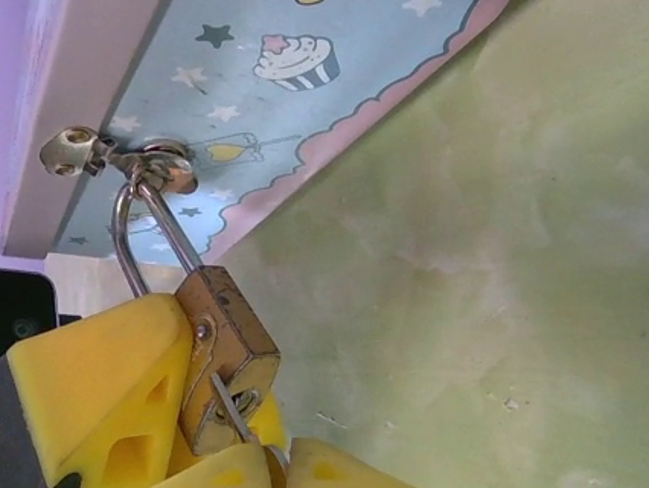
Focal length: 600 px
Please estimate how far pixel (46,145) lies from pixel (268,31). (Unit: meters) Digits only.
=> 0.061
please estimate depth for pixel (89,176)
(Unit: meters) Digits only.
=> 0.150
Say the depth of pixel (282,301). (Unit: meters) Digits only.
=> 0.211
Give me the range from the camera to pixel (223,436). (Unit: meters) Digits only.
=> 0.117
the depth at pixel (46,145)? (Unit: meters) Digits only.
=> 0.136
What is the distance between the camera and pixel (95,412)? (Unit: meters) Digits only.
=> 0.109
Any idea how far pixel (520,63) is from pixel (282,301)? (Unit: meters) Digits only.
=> 0.116
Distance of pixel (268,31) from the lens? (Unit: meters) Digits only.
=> 0.117
